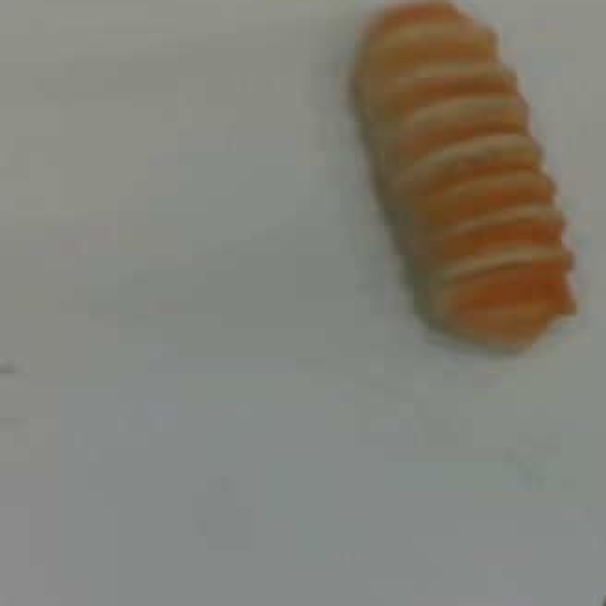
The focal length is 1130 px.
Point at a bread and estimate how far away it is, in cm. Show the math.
Location: (464, 170)
Endpoints: (402, 4), (520, 348)
Size in pixels = √((520 − 402)² + (348 − 4)²) = 364 px
True size ≈ 13.4 cm
Depth = focal length × true size ÷ size in pixels = 1130 × 13.4 ÷ 364 = 41.6 cm
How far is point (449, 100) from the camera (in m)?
0.404
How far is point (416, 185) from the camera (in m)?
0.401
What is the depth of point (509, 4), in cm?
47.8
